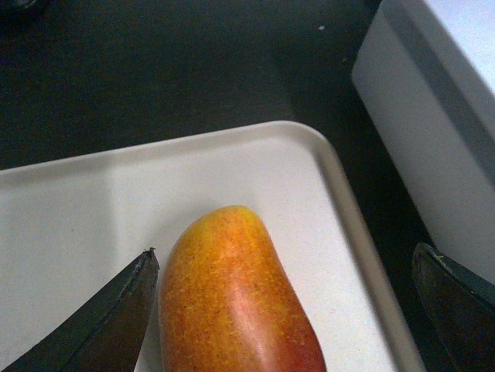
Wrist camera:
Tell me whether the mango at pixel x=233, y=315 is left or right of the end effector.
Left.
